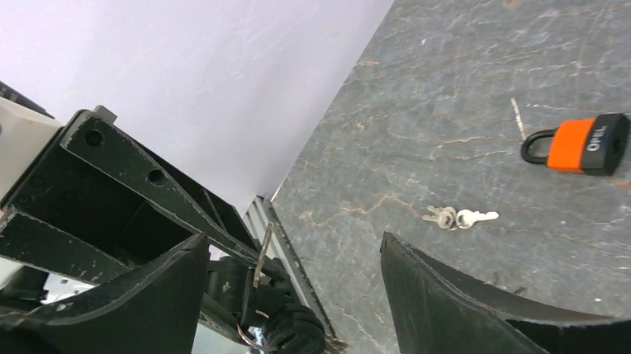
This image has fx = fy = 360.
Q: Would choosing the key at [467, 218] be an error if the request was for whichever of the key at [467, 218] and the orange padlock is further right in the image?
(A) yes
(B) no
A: A
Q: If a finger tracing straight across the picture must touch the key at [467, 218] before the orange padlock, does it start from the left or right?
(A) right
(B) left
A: B
